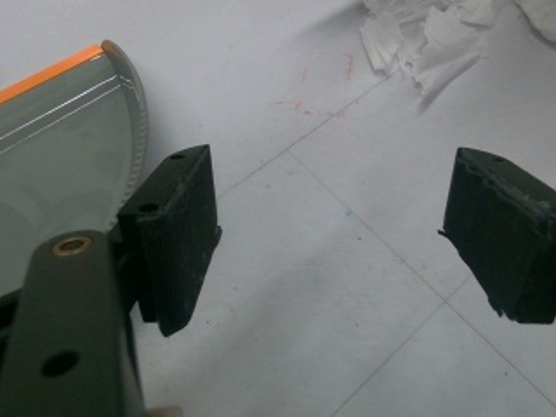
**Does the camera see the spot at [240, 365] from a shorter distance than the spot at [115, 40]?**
Yep

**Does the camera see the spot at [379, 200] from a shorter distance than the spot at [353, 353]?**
Nope

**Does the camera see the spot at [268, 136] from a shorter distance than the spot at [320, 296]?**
Nope

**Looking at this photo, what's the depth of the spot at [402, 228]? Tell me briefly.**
Measured from the camera, the spot at [402, 228] is 14.9cm away.

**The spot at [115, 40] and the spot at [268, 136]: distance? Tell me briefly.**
distance from the spot at [115, 40] to the spot at [268, 136] is roughly 11.6cm

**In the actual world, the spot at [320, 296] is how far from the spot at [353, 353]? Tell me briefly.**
The actual distance between the spot at [320, 296] and the spot at [353, 353] is close to 2.3cm.

